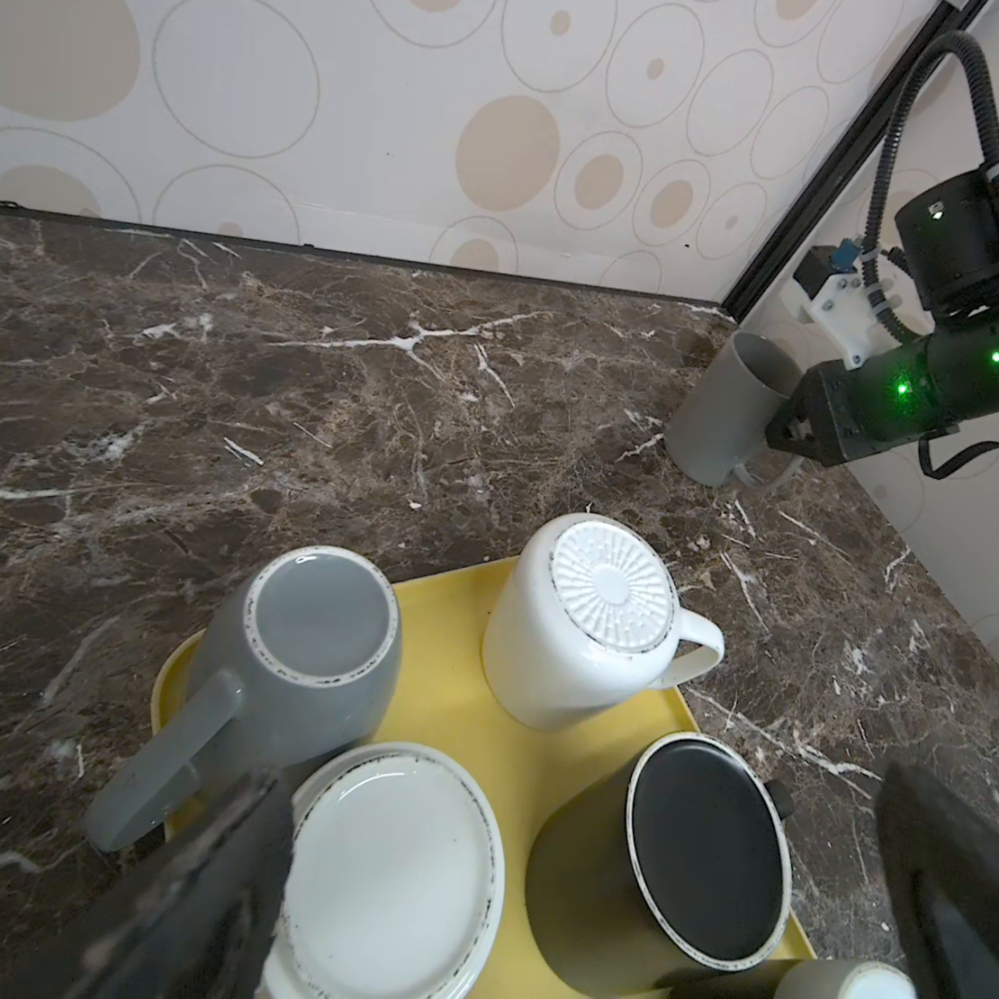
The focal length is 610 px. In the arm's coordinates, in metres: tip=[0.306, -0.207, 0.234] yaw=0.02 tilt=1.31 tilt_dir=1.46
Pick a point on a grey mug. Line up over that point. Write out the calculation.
Grey mug: pixel (298, 659)
Where the gripper would land: (366, 974)
Offset right in the picture ≈ -0.048 m
Offset up in the picture ≈ 0.072 m
Picture right, in the arm's axes = (cos(yaw), sin(yaw)) = (cos(0.02), sin(0.02)) = (1.000, 0.020)
Picture up, in the arm's axes = (-sin(yaw), cos(yaw)) = (-0.020, 1.000)
Move = offset right × picture right + offset up × picture up = -0.048 × (1.000, 0.020) + 0.072 × (-0.020, 1.000) = (-0.049, 0.071) m
Target = tip + move = (0.306, -0.207) + (-0.049, 0.071) = (0.257, -0.136) m
Length of the move = √((-0.049)² + 0.071²) = 0.086 m
Lined up before moving (within 0.02 m)? 0.086 ≥ 0.02, so no
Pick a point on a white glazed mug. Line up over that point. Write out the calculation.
White glazed mug: pixel (591, 622)
Where the gripper would land: (366, 974)
Offset right in the picture ≈ 0.072 m
Offset up in the picture ≈ 0.127 m
Picture right, in the arm's axes = (cos(yaw), sin(yaw)) = (cos(0.02), sin(0.02)) = (1.000, 0.020)
Picture up, in the arm's axes = (-sin(yaw), cos(yaw)) = (-0.020, 1.000)
Move = offset right × picture right + offset up × picture up = 0.072 × (1.000, 0.020) + 0.127 × (-0.020, 1.000) = (0.069, 0.128) m
Target = tip + move = (0.306, -0.207) + (0.069, 0.128) = (0.375, -0.079) m
Length of the move = √(0.069² + 0.128²) = 0.145 m
Lined up before moving (within 0.02 m)? 0.145 ≥ 0.02, so no
